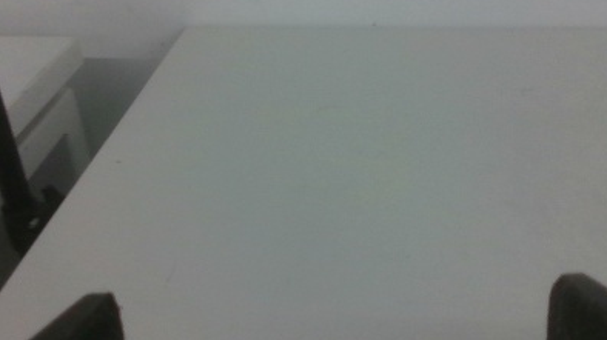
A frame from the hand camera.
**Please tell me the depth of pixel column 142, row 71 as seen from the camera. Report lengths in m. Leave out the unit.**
0.693

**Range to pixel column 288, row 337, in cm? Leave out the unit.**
32.4

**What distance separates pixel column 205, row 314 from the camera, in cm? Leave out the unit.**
33.9

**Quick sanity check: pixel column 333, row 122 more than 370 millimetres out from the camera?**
yes

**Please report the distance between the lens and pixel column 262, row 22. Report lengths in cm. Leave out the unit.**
65.0

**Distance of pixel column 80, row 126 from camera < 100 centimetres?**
yes

